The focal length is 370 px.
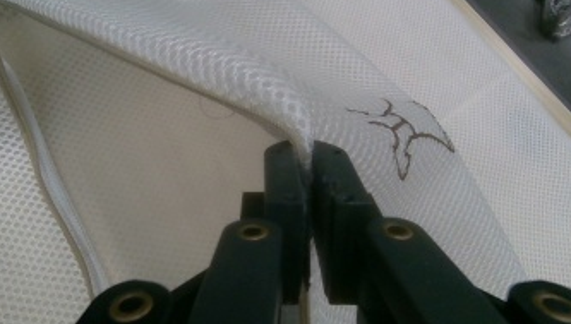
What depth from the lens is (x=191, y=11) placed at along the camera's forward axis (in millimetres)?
274

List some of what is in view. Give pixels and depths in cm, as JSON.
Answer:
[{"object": "beige zipper", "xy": [33, 153], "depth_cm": 20.6}]

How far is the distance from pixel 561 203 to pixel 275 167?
33.9 cm

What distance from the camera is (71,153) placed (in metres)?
0.21

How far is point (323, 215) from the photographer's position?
0.271 ft

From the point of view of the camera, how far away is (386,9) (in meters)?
0.35

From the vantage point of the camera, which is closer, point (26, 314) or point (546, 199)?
point (26, 314)

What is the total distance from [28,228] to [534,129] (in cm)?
40.6

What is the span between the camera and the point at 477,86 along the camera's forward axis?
0.35 m

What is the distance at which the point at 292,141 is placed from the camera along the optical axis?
108 millimetres

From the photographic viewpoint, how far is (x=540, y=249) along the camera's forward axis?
0.31 metres

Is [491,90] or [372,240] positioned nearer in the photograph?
[372,240]

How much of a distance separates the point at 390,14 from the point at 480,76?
0.10 meters

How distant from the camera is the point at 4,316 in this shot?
17.7 cm

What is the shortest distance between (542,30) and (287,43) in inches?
88.51

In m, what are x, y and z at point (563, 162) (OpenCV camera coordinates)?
(0.251, 0.000, 0.349)

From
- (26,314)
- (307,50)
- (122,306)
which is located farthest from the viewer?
(307,50)

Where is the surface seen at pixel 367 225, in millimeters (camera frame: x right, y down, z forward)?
(16, 12, 73)
